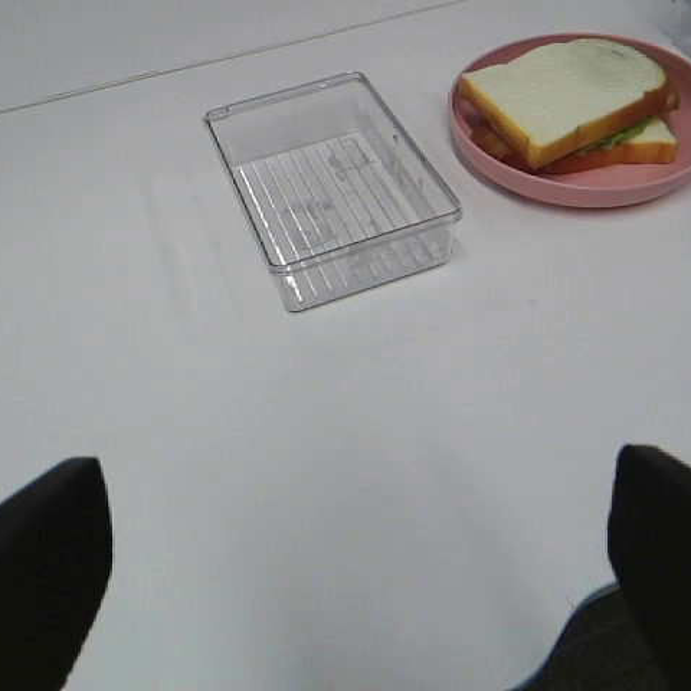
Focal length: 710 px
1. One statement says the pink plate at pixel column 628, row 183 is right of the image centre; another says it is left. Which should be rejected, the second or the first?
the second
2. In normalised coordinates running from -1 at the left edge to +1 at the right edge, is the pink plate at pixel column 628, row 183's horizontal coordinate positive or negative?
positive
